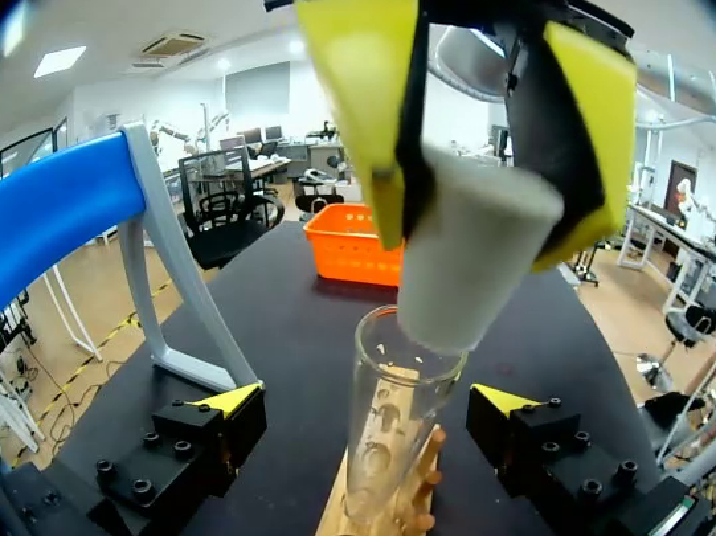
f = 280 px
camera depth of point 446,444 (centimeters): 21.3
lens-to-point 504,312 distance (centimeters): 38.8
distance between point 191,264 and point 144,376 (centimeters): 20.3
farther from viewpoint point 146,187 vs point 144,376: point 144,376
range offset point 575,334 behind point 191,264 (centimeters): 14.0
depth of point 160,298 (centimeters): 170.4
